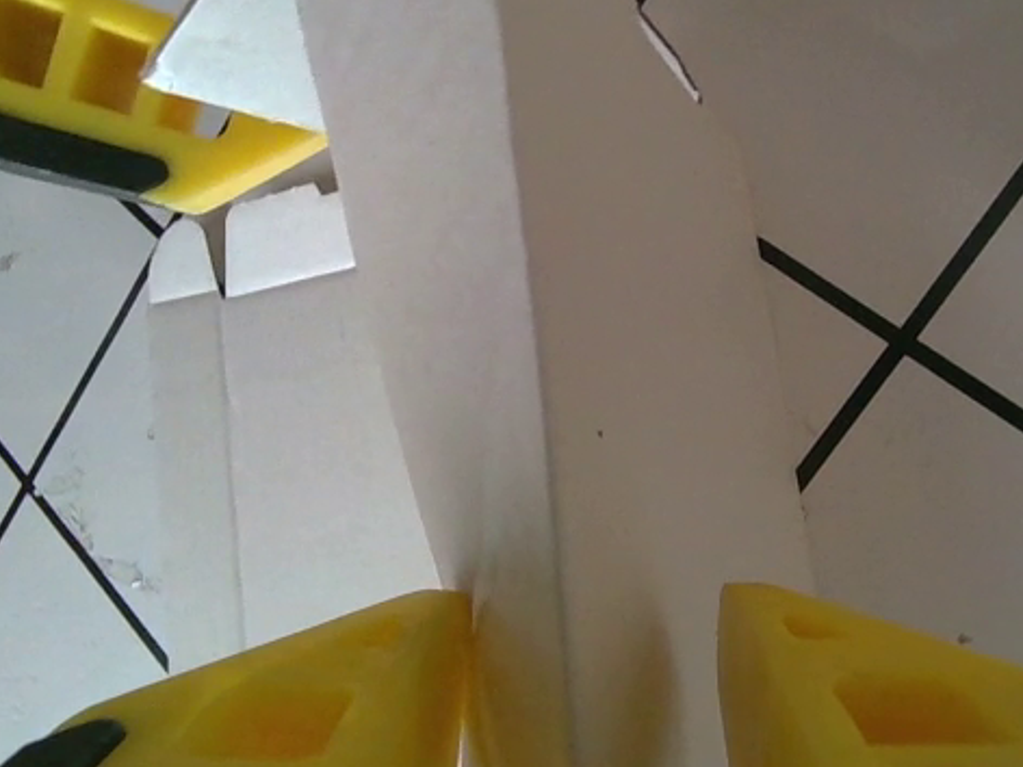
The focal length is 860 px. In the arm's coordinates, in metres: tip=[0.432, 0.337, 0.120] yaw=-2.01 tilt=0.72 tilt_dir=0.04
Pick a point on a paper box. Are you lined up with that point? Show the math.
Paper box: pixel (560, 295)
Where the gripper would land, going straight down: (590, 632)
Offset right in the image ≈ 0.002 m
Offset up in the image ≈ 0.035 m
Image right, in the arm's axes = (cos(yaw), sin(yaw)) = (cos(-2.01), sin(-2.01)) = (-0.425, -0.905)
Image up, in the arm's axes = (-sin(yaw), cos(yaw)) = (0.905, -0.425)
Move = offset right × image right + offset up × image up = 0.002 × (-0.425, -0.905) + 0.035 × (0.905, -0.425) = (0.031, -0.017) m
New position = tip + move = (0.432, 0.337) + (0.031, -0.017) = (0.463, 0.320) m
Length of the move = √(0.031² + (-0.017)²) = 0.035 m
Lined up (within 0.02 m)? 0.035 ≥ 0.02, so no
